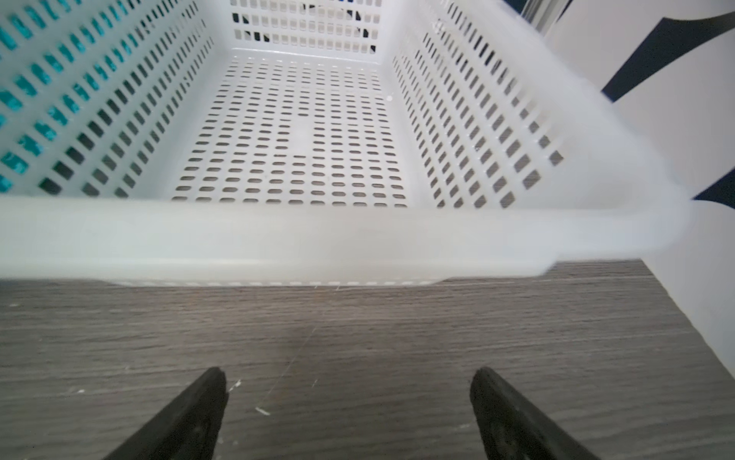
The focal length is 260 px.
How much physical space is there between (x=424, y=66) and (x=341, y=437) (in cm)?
26.7

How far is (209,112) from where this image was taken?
0.229 metres

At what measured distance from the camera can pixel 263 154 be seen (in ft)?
0.684

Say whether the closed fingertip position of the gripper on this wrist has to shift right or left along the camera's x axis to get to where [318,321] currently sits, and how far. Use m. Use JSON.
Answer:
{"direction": "left", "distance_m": 0.021}

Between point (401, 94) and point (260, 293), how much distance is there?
0.754 ft

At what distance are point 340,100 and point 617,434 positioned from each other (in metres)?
0.297

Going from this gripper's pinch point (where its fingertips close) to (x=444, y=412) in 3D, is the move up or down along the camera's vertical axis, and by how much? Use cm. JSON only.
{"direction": "down", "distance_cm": 3.2}

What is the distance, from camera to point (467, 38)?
18.2 cm

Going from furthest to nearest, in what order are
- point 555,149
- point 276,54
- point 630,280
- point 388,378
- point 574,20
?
1. point 574,20
2. point 276,54
3. point 630,280
4. point 388,378
5. point 555,149

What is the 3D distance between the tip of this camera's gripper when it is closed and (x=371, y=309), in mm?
59

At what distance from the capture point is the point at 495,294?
0.548 ft

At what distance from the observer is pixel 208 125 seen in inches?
8.63

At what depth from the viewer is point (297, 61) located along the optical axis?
0.298 metres

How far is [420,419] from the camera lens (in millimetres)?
125

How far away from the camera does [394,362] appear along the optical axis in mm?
137

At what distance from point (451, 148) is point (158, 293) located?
0.202 meters

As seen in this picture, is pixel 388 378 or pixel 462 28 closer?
pixel 388 378

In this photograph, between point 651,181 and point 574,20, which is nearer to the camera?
point 651,181

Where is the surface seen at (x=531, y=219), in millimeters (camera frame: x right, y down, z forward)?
(46, -3, 66)

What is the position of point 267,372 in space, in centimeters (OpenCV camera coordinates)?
(-4.3, 6.5, 12.8)

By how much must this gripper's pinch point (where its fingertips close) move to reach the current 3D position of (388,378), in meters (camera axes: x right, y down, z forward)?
(0.017, 0.020, 0.038)

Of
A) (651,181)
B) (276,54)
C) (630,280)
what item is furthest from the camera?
(276,54)

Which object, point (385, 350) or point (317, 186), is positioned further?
point (317, 186)

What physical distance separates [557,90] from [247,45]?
1.009 ft

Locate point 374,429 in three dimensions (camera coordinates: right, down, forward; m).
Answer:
(0.010, 0.086, 0.121)

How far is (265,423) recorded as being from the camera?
0.385 ft

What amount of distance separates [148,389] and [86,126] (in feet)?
0.422
